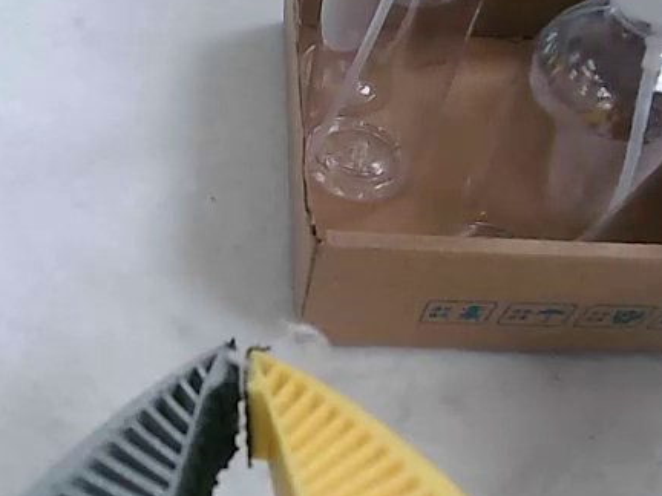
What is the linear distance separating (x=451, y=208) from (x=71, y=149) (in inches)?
7.01

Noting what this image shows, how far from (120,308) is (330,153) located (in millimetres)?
118

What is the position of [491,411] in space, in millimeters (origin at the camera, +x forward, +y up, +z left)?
(266, -62, -61)

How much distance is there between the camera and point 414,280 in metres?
0.243

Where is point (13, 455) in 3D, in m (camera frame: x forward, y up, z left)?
(0.231, -0.071, 0.108)

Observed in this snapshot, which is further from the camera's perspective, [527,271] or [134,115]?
[134,115]

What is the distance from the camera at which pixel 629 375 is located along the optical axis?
28.1 cm

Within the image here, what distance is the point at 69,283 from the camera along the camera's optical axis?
0.271 meters

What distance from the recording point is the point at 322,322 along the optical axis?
0.865 feet

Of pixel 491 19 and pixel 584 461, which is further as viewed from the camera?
pixel 491 19

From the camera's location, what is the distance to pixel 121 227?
290mm

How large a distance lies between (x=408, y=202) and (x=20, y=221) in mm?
171

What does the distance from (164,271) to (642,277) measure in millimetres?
178

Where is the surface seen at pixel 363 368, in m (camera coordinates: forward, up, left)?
(0.272, -0.047, -0.013)

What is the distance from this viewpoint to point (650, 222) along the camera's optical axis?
0.335 m

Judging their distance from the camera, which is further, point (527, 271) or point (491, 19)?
point (491, 19)

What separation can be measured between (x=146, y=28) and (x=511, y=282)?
0.788ft

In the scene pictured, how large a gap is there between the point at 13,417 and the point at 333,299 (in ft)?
0.395

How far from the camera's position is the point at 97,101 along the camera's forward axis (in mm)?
331

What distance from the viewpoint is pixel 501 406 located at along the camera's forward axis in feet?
0.879

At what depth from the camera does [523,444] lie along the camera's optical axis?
0.853 ft
